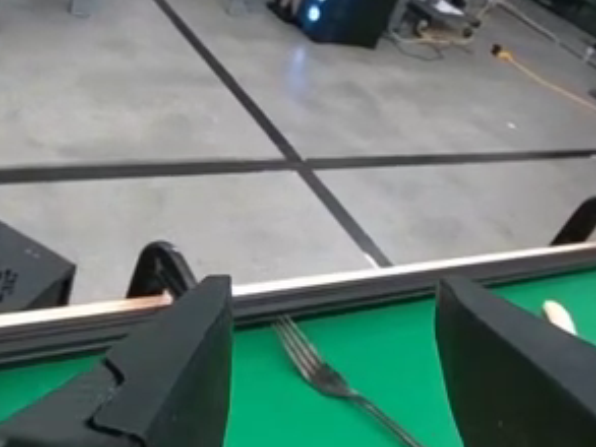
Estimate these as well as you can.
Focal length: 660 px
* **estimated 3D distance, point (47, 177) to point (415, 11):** 8.7 feet
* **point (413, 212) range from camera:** 7.5 feet
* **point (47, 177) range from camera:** 5.9 feet
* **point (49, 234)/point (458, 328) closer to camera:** point (458, 328)
